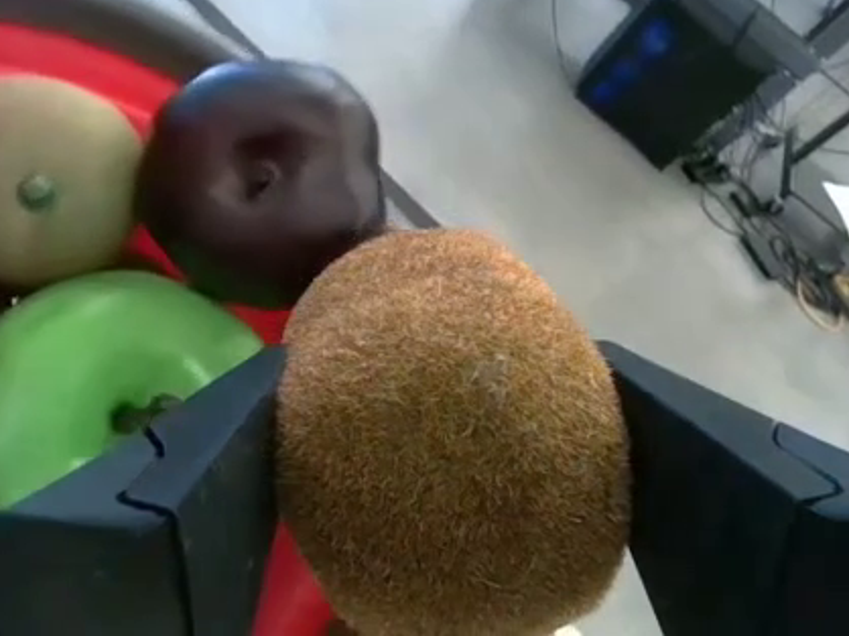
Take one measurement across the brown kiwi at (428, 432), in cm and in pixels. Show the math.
Actual size ~ 4.5 cm
Endpoints: (279, 432), (626, 432)
Apparent size = 626 - 279 = 347 px
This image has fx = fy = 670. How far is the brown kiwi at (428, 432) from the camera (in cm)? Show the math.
Distance from the camera = focal length * actual size / apparent size = 670 * 4.5 / 347 = 8.7 cm
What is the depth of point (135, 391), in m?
0.133
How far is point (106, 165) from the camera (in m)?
0.144
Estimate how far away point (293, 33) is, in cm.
202.0
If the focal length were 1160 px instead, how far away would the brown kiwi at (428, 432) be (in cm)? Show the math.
Distance from the camera = focal length * actual size / apparent size = 1160 * 4.5 / 347 = 15.0 cm
